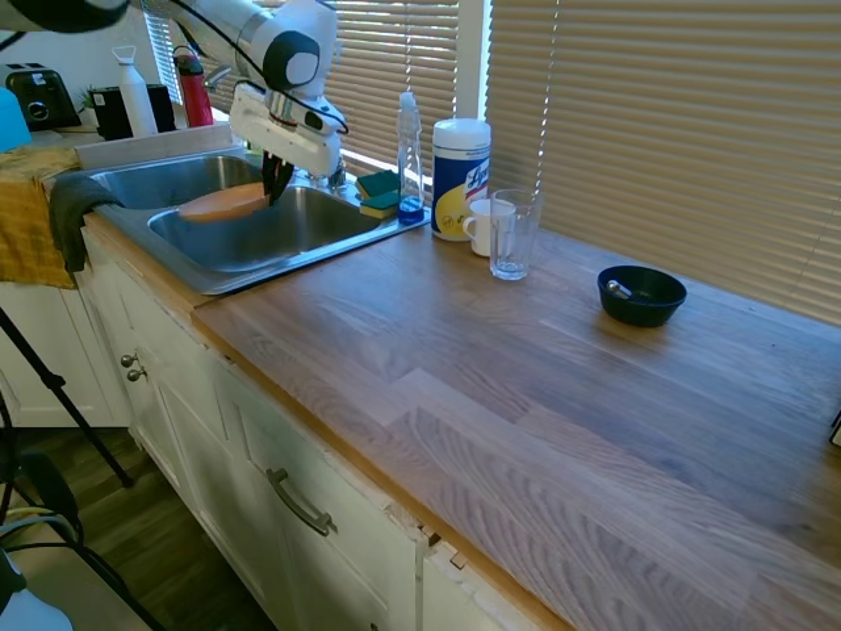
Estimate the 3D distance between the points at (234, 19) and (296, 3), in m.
0.090
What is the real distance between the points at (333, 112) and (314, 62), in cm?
10.4
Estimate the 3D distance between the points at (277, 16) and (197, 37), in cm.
11.9
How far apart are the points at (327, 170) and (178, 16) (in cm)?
29.0
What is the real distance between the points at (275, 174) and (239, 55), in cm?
23.4
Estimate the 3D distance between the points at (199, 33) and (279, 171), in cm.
24.6
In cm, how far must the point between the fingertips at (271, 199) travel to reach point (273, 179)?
4.6
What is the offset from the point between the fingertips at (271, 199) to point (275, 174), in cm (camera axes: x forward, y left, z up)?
-4.1, -1.9, 3.5
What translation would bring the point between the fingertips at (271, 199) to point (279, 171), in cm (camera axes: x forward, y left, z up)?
-4.6, -2.7, 3.8
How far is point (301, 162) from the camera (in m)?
0.875
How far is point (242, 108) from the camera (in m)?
0.863
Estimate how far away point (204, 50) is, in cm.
73.4
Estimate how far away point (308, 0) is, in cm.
72.5
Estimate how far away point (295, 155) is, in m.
0.873
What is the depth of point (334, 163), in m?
0.869
